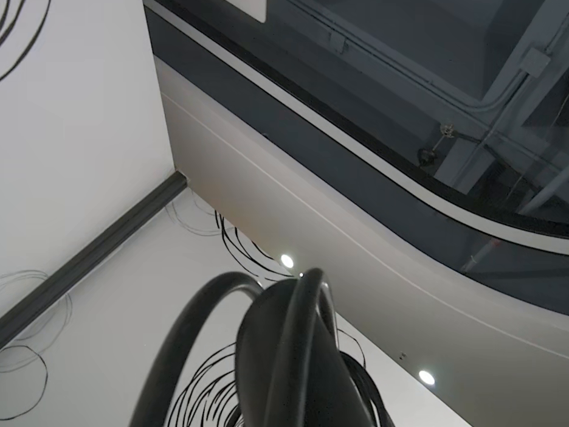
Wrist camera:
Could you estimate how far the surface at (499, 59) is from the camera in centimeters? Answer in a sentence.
The surface at (499, 59) sits about 215 cm away.
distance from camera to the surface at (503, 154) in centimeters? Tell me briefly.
204 cm from the camera.
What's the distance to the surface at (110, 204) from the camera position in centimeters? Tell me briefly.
About 77 cm.
